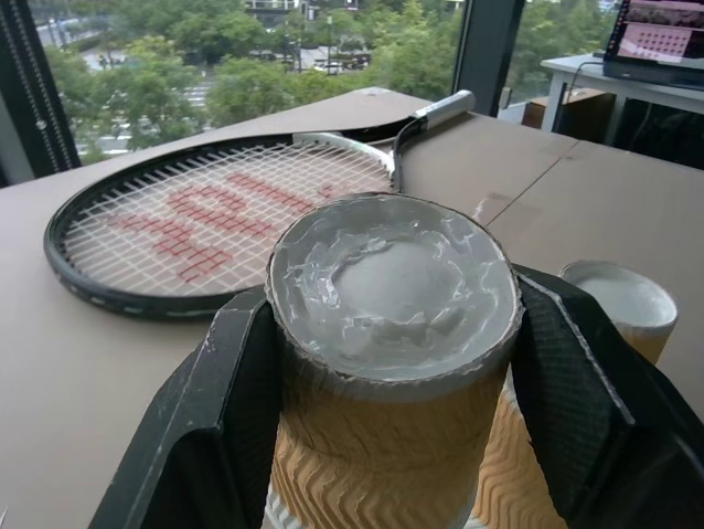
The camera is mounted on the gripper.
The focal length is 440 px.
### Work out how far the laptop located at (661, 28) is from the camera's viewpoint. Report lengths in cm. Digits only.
118.5

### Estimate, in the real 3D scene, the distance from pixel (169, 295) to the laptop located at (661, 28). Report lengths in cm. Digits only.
148.8

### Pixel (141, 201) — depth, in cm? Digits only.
40.2

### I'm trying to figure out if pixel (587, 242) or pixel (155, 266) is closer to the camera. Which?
pixel (155, 266)

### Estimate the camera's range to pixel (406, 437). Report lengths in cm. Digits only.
7.8

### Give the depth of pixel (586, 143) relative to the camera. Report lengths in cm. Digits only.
61.2

